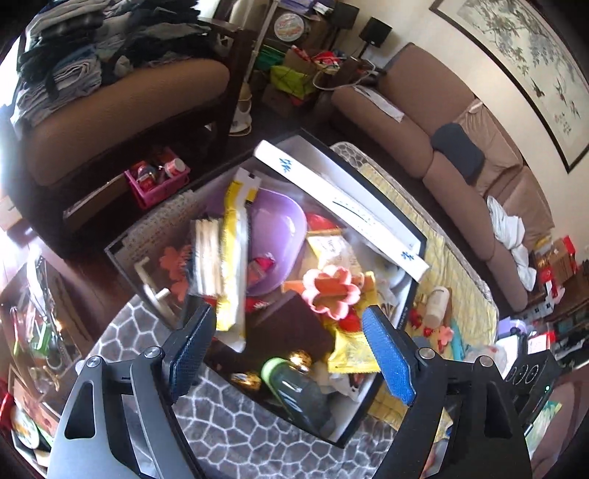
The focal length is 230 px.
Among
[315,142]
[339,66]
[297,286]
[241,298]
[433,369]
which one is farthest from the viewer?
[339,66]

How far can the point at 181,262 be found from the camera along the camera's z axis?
0.242 m

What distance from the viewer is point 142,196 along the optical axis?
64.2cm

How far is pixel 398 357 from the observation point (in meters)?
0.070

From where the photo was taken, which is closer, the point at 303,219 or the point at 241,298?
the point at 241,298

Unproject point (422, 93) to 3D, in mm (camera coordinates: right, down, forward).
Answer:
(882, -1002, 1071)

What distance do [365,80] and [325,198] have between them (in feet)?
4.362

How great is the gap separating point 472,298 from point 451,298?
15.3cm

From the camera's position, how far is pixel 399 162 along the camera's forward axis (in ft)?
3.242

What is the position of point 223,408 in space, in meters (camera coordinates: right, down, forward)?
(-0.082, 0.204, 0.220)

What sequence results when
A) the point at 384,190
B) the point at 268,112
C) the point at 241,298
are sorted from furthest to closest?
the point at 268,112 → the point at 384,190 → the point at 241,298

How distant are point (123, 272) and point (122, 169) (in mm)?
605

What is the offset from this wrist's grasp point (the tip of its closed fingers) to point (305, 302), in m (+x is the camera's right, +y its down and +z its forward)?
(0.014, 0.016, 0.064)

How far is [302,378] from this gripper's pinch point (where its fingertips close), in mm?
78

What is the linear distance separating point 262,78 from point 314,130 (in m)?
0.514

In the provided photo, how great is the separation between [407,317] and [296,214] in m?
0.189

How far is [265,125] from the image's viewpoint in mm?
1207

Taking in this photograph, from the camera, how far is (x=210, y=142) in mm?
896

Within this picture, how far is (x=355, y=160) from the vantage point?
0.580 metres

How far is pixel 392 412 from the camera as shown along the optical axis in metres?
0.283

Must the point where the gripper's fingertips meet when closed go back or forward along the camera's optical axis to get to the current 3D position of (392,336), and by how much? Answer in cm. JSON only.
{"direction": "back", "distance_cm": 4.9}

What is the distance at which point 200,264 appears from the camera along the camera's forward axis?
0.189 meters

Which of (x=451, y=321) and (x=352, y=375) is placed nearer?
(x=352, y=375)

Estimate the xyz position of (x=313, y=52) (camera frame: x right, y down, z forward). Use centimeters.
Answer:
(16.0, -129.9, 112.9)

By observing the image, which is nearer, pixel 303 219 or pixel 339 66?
pixel 303 219

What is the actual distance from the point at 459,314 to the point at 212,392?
0.604m

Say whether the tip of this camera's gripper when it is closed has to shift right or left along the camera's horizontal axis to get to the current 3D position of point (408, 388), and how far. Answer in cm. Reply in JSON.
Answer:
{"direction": "right", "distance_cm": 4.0}
